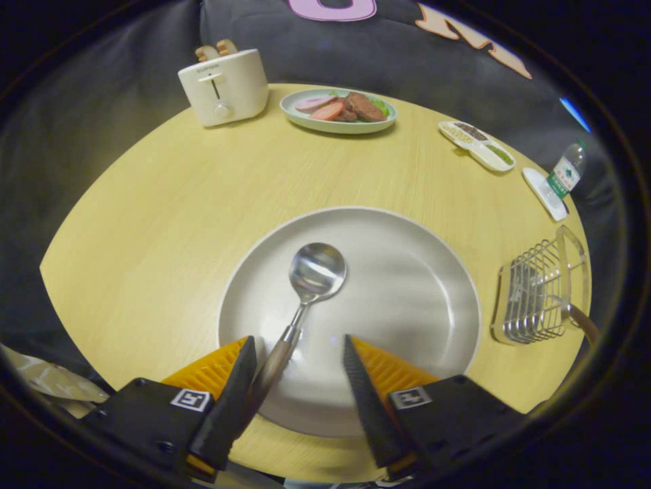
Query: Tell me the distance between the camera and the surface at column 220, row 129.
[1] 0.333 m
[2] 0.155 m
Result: [1]
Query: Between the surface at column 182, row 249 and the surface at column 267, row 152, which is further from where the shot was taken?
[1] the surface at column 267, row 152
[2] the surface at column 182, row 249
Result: [1]
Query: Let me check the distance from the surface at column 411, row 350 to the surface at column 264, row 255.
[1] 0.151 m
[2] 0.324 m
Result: [1]
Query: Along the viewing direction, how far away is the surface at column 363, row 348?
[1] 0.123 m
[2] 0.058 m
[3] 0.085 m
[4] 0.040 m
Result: [1]
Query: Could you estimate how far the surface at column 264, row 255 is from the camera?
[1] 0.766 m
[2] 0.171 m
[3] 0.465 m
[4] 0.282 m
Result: [2]
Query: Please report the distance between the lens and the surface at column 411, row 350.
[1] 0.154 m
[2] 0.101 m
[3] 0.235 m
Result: [1]
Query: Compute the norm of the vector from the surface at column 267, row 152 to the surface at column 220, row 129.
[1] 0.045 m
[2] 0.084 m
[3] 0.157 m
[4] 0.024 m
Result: [3]
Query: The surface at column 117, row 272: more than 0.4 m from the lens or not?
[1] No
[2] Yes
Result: [1]
